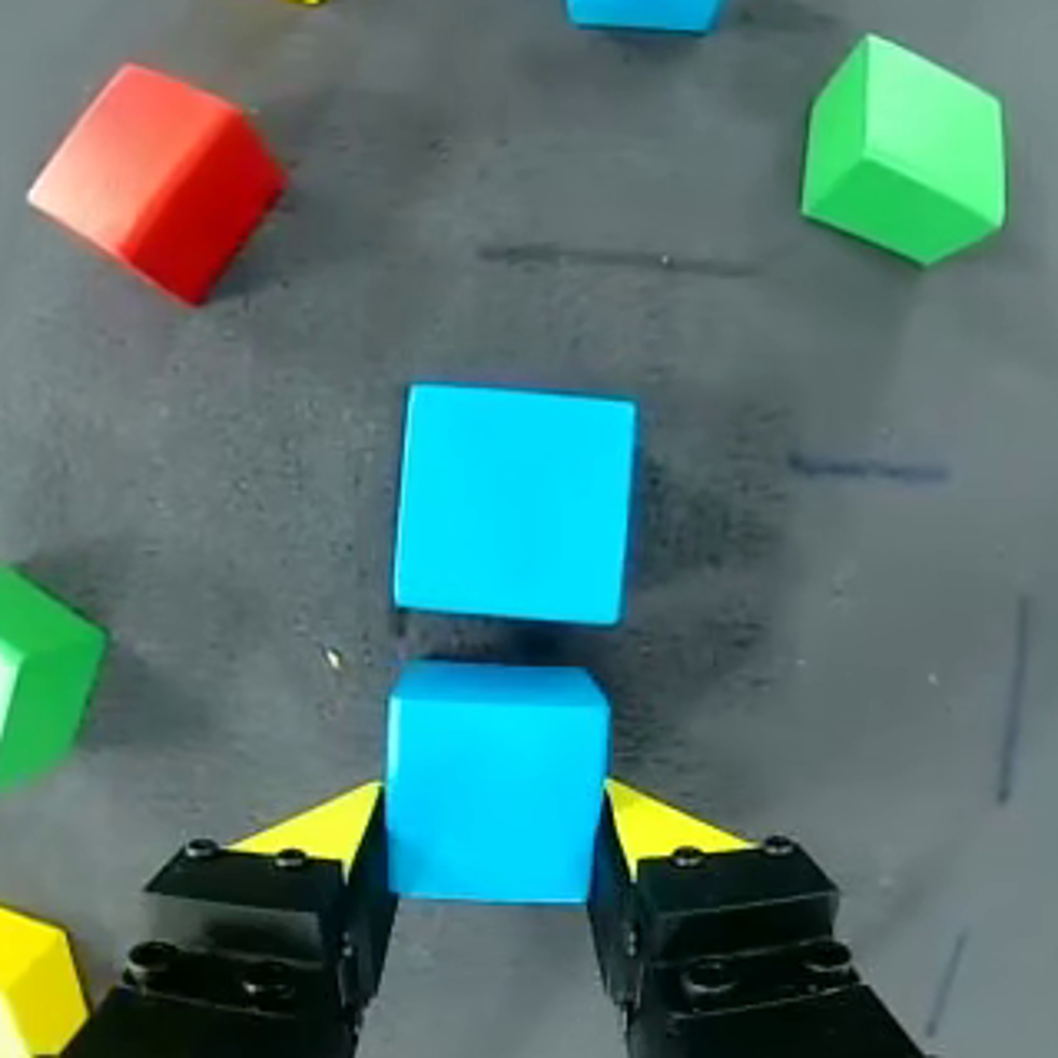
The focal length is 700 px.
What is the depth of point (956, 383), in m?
0.12
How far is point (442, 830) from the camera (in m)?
0.09
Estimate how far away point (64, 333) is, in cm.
11.7
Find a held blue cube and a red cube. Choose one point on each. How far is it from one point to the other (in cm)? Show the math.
Held blue cube: at (499, 771), depth ≈ 8.6 cm
Red cube: at (157, 177), depth ≈ 8.9 cm
Difference across the image ≈ 10.2 cm
Depth difference = 8.9 - 8.6 = 0.3 cm
Distance = √(difference across the image² + depth difference²) = √(10.2² + 0.3²) = 10.2 cm
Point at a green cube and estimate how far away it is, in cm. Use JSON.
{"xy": [1, 678], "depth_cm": 9.0}
